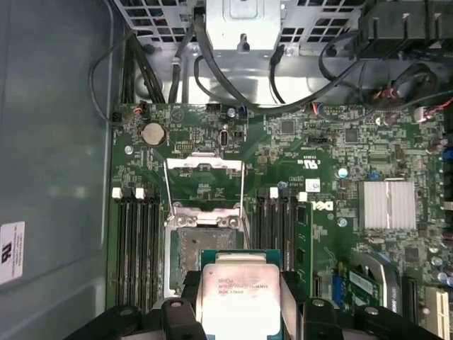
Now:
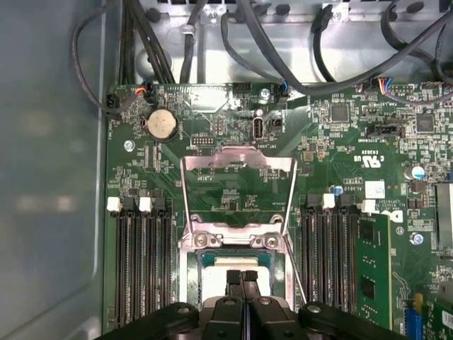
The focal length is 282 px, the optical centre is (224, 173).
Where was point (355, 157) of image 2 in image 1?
[298, 161]
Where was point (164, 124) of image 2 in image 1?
[155, 134]
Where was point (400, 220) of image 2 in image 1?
[331, 208]
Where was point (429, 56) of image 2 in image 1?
[354, 86]
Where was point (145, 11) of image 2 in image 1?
[142, 46]
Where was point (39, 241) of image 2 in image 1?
[66, 215]
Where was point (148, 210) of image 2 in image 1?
[142, 197]
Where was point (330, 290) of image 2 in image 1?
hidden
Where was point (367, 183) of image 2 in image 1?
[306, 180]
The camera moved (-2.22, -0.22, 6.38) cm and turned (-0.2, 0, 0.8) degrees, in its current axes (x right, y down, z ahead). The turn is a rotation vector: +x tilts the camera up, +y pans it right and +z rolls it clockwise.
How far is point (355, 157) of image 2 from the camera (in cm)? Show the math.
In image 1: (298, 161)
Lens distortion: small
With the camera's turn undone = (298, 161) rotated by (0.2, 0, -0.8) degrees = (298, 159)
Disparity in x = 298 - 355 = -57 px
Pixels from centre = 298 - 224 = 74 px
Depth = (focal length * move right - pixels from centre * move ahead) / disparity = (282 * (-2.22) - 74 * 6.38) / (-57) = (-626.04 - 472.12) / (-57) = -1098.16 / (-57) = 19.3 cm
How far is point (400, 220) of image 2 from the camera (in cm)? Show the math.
In image 1: (331, 208)
Lens distortion: small
With the camera's turn undone = (331, 208) rotated by (0.2, 0, -0.8) degrees = (331, 206)
Disparity in x = 331 - 400 = -69 px
Pixels from centre = 331 - 224 = 107 px
Depth = (focal length * move right - pixels from centre * move ahead) / disparity = (282 * (-2.22) - 107 * 6.38) / (-69) = (-626.04 - 682.66) / (-69) = -1308.7 / (-69) = 19.0 cm
